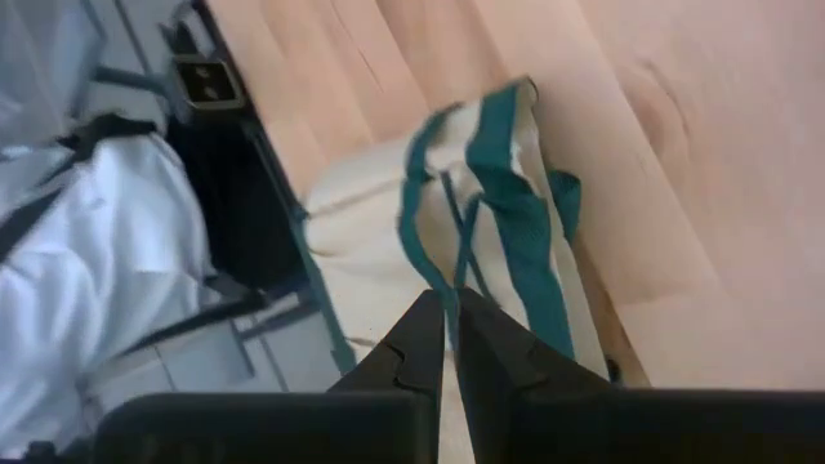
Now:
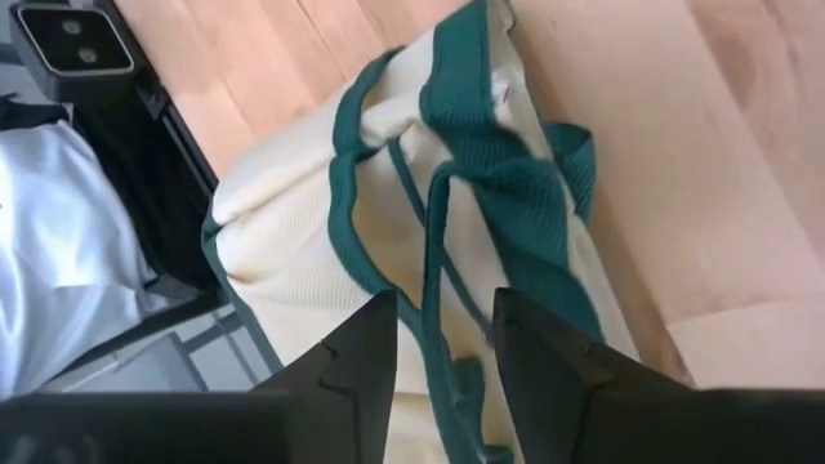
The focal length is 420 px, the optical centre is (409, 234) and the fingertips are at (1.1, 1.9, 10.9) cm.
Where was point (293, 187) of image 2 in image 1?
[372, 195]
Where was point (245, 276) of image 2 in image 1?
[325, 252]
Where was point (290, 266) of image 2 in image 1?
[362, 248]
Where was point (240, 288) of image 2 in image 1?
[320, 259]
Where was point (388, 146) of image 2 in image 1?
[441, 176]
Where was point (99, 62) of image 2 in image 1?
[217, 97]
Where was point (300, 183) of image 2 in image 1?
[378, 193]
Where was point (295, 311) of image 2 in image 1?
[360, 279]
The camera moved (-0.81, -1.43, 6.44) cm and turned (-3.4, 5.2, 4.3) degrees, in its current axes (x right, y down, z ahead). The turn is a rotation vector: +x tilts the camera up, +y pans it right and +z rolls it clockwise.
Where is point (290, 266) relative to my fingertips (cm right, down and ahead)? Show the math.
Match in image 1: (362, 248)
Lens distortion: small
Corrected for the turn = (362, 248) rotated by (3.4, -5.2, -4.3) degrees = (323, 228)
Disparity in y = 228 - 266 = -38 px
Pixels from centre = 228 - 234 = -6 px
Depth = (focal length * move down - pixels from centre * move ahead) / disparity = (420 * (-1.43) - (-6) * 6.44) / (-38) = (-600.6 - (-38.64)) / (-38) = -561.96 / (-38) = 14.8 cm
Right of the camera = (x - centre x) * depth / focal length = (290 - 409) * 14.8 / 420 = -4.2 cm
Down from the camera = (y - centre y) * depth / focal length = (266 - 234) * 14.8 / 420 = 1.1 cm
Offset = (right, down, depth) - fingertips = (-4.2, 1.1, 14.8) - (1.1, 1.9, 10.9) = (-5.3, -0.8, 3.9) cm
Between the fingers? no
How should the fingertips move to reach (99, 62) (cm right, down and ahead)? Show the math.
Match in image 1: (217, 97)
Lens distortion: small
Corrected for the turn = (217, 97) rotated by (3.4, -5.2, -4.3) degrees = (152, 79)
Disparity in x = 152 - 99 = 53 px
Pixels from centre = 152 - 409 = -257 px
Depth = (focal length * move right - pixels from centre * move ahead) / disparity = (420 * (-0.81) - (-257) * 6.44) / 53 = (-340.2 - (-1655.08)) / 53 = 1314.88 / 53 = 24.8 cm
Right of the camera: about -18.5 cm
Down from the camera: about -10.4 cm
Offset = (right, down, depth) - fingertips = (-18.5, -10.4, 24.8) - (1.1, 1.9, 10.9) = (-19.6, -12.3, 13.9) cm
Between the fingers? no
